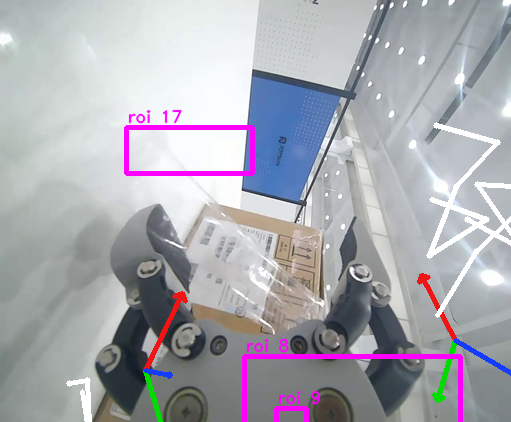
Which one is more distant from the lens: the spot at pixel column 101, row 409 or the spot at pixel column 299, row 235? Comparing the spot at pixel column 299, row 235 and the spot at pixel column 101, row 409, the more distant object is the spot at pixel column 299, row 235.
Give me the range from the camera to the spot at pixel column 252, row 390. The picture puts the spot at pixel column 252, row 390 at a depth of 54 millimetres.
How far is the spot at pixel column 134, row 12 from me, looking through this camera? The camera's distance to the spot at pixel column 134, row 12 comes out to 86 millimetres.
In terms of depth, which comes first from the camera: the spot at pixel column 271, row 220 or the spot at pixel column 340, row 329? Between the spot at pixel column 271, row 220 and the spot at pixel column 340, row 329, the one that comes first in depth is the spot at pixel column 340, row 329.
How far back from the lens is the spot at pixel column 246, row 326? In this image, the depth of the spot at pixel column 246, row 326 is roughly 177 millimetres.
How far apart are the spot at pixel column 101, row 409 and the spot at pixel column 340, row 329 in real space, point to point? The 3D distance between the spot at pixel column 101, row 409 and the spot at pixel column 340, row 329 comes to 201 millimetres.
